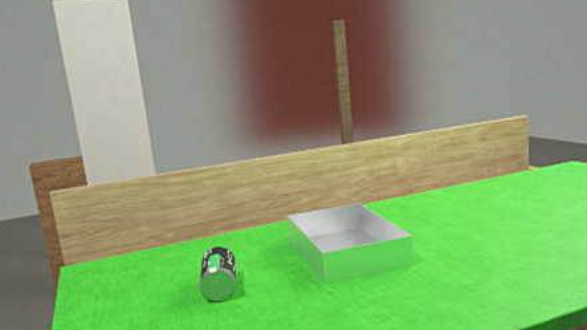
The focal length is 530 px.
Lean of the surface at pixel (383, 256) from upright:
0 deg
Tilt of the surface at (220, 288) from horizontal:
90 deg
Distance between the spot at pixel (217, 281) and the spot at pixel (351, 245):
341 mm
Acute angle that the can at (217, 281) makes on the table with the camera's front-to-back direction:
6 deg
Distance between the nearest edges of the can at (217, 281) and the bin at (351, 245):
144 mm
